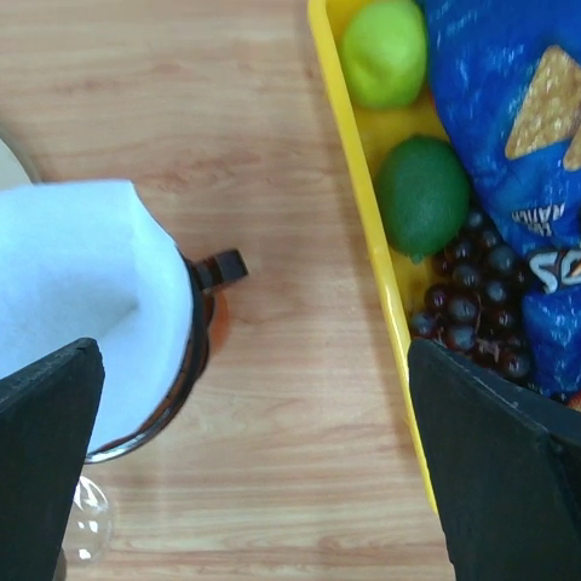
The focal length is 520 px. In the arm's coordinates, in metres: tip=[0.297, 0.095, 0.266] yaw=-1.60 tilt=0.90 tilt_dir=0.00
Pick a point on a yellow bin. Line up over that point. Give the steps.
Yellow bin: at (372, 130)
Spot straight below the gripper: (264, 319)
Error right in the picture ≈ 0.084 m
Error up in the picture ≈ 0.144 m
Picture right, in the arm's axes = (cos(yaw), sin(yaw)) = (cos(-1.60), sin(-1.60)) = (-0.029, -1.000)
Picture up, in the arm's axes = (-sin(yaw), cos(yaw)) = (1.000, -0.029)
Move = error right × picture right + error up × picture up = 0.084 × (-0.029, -1.000) + 0.144 × (1.000, -0.029) = (0.142, -0.088) m
Goal = tip + move = (0.297, 0.095) + (0.142, -0.088) = (0.439, 0.007) m
Distance to move = √(0.142² + (-0.088)²) = 0.167 m
Lined up before moving (within 0.02 m)? 0.167 ≥ 0.02, so no
